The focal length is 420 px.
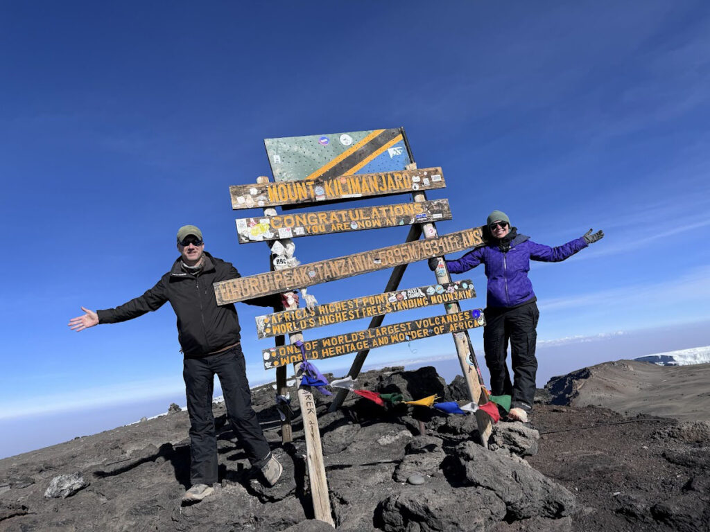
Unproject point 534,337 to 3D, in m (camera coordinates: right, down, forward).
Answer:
(2.72, 1.08, 6.36)

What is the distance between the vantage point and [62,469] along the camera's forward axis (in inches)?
309

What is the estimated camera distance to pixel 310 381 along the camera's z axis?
5.30 metres

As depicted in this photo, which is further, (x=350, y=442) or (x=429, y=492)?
(x=350, y=442)

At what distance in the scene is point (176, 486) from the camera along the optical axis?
219 inches

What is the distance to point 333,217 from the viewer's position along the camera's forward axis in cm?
601

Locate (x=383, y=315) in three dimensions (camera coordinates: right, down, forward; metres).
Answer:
(0.40, 0.70, 5.96)

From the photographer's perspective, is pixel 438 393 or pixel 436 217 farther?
pixel 438 393

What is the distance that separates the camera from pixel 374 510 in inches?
181

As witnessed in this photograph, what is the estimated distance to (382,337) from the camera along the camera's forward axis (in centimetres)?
578

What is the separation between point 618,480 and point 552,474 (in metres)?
0.70

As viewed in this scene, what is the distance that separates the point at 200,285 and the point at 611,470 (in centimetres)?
544

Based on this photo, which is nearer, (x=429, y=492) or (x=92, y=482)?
(x=429, y=492)

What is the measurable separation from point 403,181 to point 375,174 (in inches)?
17.9

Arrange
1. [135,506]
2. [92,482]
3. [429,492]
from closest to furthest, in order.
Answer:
[429,492]
[135,506]
[92,482]

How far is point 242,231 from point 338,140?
222 centimetres

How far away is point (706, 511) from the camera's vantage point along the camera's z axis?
379 cm

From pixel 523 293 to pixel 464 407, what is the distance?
1.99 meters

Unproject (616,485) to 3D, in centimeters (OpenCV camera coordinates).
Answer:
(288, 242, 463)

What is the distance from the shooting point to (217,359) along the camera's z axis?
16.9ft

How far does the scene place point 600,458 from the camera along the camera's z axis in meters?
5.30

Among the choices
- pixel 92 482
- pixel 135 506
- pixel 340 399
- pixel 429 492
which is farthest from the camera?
pixel 340 399

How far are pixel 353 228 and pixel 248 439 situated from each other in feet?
10.1
